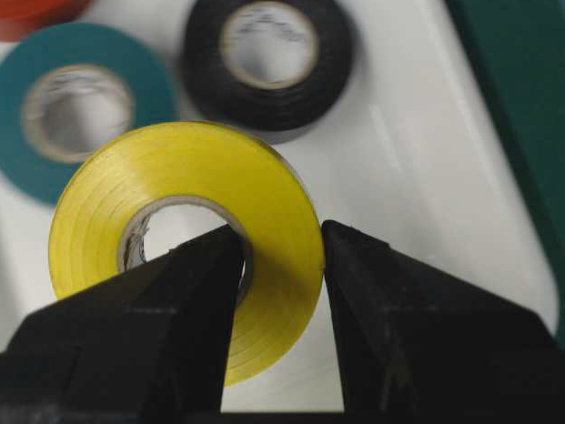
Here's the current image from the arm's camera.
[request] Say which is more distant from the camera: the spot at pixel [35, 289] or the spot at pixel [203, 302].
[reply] The spot at pixel [35, 289].
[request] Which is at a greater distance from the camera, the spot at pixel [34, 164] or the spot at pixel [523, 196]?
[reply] The spot at pixel [523, 196].
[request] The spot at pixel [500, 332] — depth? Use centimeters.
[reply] Approximately 8.1 cm.
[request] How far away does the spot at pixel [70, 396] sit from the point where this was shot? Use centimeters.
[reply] Approximately 7.8 cm.
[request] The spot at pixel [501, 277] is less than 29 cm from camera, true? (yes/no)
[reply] Yes.
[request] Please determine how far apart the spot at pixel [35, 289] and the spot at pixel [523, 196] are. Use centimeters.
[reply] Approximately 21.1 cm.
